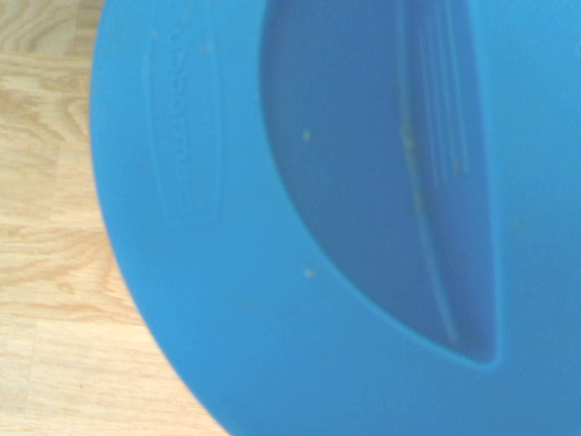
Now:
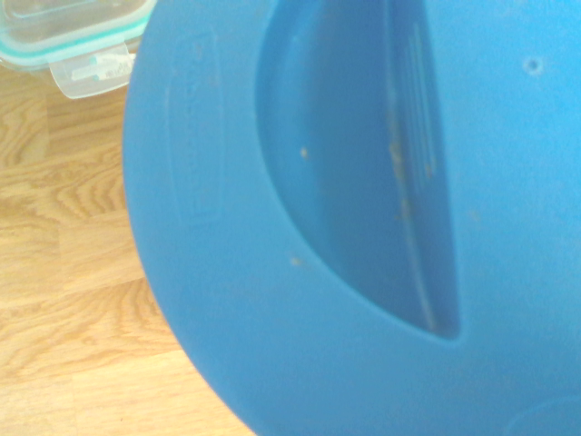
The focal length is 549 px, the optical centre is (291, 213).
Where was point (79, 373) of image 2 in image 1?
[45, 321]
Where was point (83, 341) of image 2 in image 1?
[59, 287]
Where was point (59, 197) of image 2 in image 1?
[70, 109]
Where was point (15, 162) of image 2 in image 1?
[28, 49]
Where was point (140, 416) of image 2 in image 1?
[103, 388]
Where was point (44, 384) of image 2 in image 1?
[2, 321]
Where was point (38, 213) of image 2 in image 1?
[41, 120]
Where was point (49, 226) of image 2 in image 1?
[50, 140]
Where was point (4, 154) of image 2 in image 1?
[17, 36]
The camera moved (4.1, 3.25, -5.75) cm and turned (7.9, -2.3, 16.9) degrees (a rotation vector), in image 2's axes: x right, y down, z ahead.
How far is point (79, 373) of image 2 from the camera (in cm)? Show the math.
Same point in image 1: (45, 321)
Lens distortion: small
With the camera's turn undone = (45, 321) rotated by (-7.9, 2.3, -16.9) degrees = (114, 466)
Disparity in y = 466 - 373 = 93 px
Pixels from centre = 466 - 213 = 253 px
Depth = (focal length × move down - pixels from centre × move ahead) / disparity = (549 × 3.25 - 253 × (-5.75)) / 93 = (1784.25 - (-1454.75)) / 93 = 3239 / 93 = 34.8 cm
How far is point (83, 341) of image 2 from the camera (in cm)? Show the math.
Same point in image 1: (59, 287)
Lens distortion: small
With the camera's turn undone = (59, 287) rotated by (-7.9, 2.3, -16.9) degrees = (120, 427)
Disparity in y = 427 - 341 = 86 px
Pixels from centre = 427 - 213 = 214 px
Depth = (focal length × move down - pixels from centre × move ahead) / disparity = (549 × 3.25 - 214 × (-5.75)) / 86 = (1784.25 - (-1230.5)) / 86 = 3014.75 / 86 = 35.1 cm
